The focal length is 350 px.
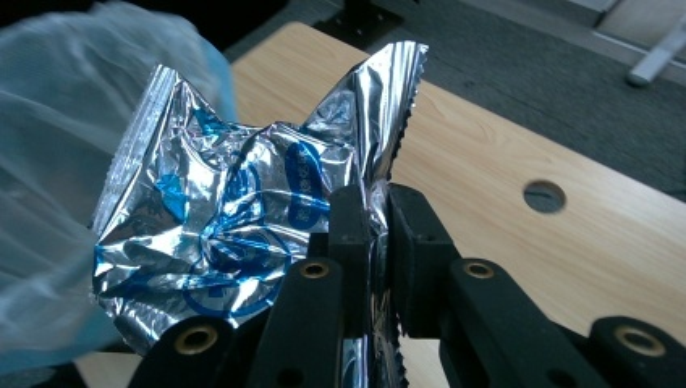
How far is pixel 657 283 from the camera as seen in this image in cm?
36.7

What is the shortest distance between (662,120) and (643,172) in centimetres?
24.6

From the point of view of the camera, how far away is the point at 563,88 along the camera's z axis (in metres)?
1.324

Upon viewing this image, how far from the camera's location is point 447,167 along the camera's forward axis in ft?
1.561

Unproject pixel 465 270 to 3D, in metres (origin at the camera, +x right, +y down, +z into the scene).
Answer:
(0.025, 0.016, 0.071)

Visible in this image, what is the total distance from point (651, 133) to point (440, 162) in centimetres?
115.3

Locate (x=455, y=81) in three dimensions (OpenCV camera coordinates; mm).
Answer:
(455, -451, 1412)

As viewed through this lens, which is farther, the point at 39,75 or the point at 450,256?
the point at 39,75

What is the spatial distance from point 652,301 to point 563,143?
99.2cm

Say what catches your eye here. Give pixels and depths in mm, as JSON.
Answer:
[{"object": "light blue plastic liner", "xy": [49, 162], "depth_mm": 306}]

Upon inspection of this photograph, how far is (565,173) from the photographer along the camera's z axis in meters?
0.447

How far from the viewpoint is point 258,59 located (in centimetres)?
65.3

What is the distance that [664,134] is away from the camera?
1167 millimetres

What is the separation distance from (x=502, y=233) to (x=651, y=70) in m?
1.348

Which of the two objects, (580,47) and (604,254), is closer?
(604,254)

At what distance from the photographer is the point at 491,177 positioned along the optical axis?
0.459 meters

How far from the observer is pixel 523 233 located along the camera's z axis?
1.358ft
